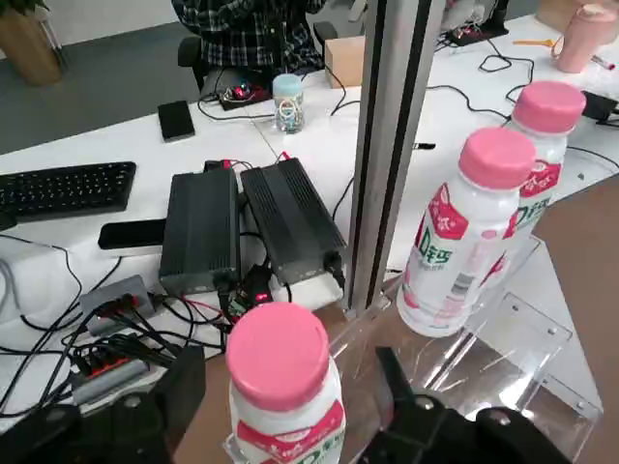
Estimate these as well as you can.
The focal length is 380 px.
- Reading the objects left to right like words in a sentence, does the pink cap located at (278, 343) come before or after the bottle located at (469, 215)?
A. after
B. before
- B. before
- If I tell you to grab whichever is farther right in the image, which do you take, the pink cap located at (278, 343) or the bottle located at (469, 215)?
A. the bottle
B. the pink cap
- A. the bottle
